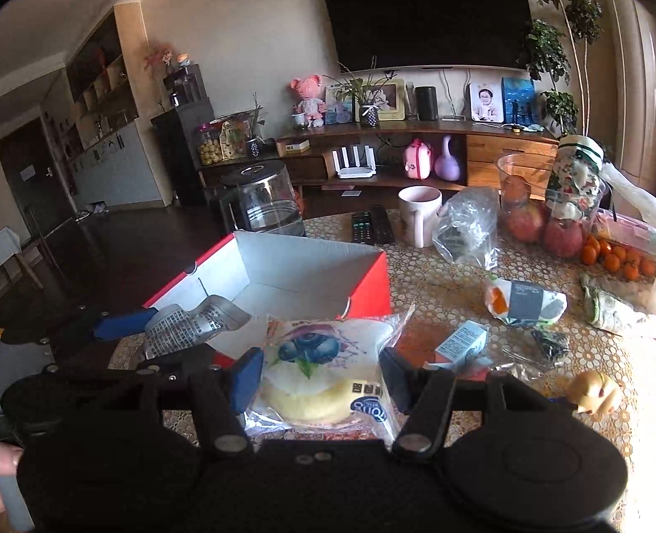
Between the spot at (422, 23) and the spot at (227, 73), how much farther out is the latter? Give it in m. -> 0.76 meters.
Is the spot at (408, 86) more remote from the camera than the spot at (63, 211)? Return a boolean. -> False
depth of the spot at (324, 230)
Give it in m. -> 0.70 meters.
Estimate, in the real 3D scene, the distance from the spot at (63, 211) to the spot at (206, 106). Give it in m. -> 3.67 meters.
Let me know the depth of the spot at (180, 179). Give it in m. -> 2.50 meters.
